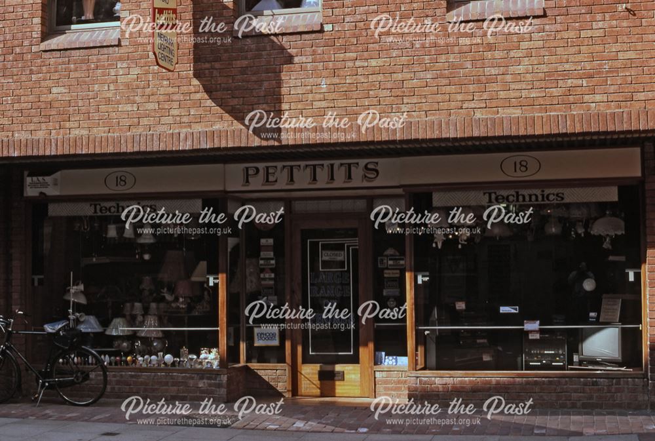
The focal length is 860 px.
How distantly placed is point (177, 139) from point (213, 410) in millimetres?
3331

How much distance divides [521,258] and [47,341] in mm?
6463

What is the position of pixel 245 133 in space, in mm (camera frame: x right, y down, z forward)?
(-944, -1009, 9914)

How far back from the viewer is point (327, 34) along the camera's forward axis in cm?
986

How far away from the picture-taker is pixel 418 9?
9.66 metres

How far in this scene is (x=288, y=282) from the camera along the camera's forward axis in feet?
37.9

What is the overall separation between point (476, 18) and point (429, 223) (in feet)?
8.49

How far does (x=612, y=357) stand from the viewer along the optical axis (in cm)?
1020

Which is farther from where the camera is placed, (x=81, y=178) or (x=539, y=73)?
(x=81, y=178)

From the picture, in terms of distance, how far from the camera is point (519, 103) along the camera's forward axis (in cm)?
939

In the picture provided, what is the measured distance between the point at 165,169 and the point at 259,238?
1.59 metres

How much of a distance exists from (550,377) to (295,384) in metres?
3.35

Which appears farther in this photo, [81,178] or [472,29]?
[81,178]

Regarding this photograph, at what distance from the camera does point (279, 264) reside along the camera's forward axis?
11.7 m

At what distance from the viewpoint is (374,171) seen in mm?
10742

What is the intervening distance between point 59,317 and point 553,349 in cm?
662

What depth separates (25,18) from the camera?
10766mm

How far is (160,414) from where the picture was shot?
1034 centimetres

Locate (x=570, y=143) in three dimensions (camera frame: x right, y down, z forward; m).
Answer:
(2.79, -0.89, 9.84)

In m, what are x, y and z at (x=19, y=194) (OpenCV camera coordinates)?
(-4.20, -0.35, 11.69)
